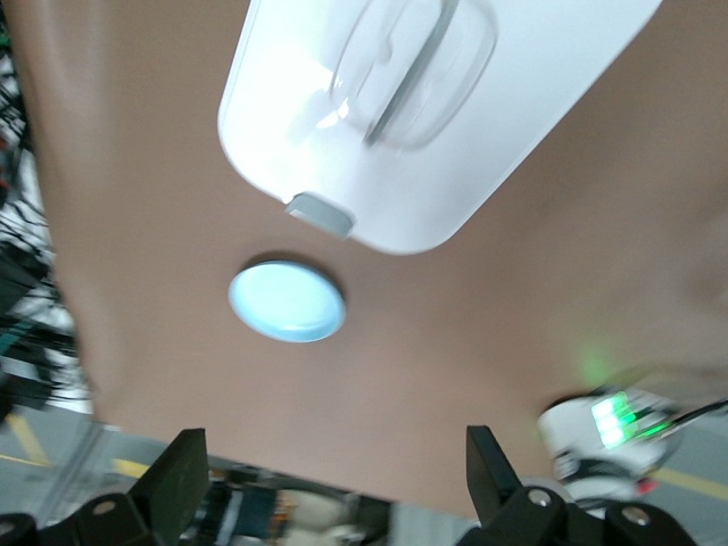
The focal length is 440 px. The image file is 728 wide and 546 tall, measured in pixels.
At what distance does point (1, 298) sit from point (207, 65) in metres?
0.70

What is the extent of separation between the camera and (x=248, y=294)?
756 mm

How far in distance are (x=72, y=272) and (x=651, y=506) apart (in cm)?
90.8

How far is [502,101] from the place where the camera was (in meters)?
0.34

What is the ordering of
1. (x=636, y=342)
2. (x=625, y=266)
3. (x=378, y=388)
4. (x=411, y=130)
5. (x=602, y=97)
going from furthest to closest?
(x=378, y=388) > (x=636, y=342) > (x=625, y=266) > (x=602, y=97) > (x=411, y=130)

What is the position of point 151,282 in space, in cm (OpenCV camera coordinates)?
(-37.8, 1.4, 77.2)

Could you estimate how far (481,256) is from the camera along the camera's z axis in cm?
63.6

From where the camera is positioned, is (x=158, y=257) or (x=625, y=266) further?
(x=158, y=257)

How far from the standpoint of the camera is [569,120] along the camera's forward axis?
0.49 meters

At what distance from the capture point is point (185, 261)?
723 millimetres

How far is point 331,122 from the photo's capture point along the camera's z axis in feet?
1.20

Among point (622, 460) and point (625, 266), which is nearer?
point (625, 266)

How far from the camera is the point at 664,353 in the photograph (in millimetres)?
724

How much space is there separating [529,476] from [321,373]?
0.62 meters

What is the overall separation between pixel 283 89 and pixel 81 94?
0.35m

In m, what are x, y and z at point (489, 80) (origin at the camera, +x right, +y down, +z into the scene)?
(0.092, -0.145, 0.327)

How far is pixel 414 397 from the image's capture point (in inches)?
35.96

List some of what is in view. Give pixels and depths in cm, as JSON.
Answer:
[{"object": "box", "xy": [455, 125], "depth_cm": 35.4}, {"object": "blue plate", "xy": [287, 300], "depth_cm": 75.4}]
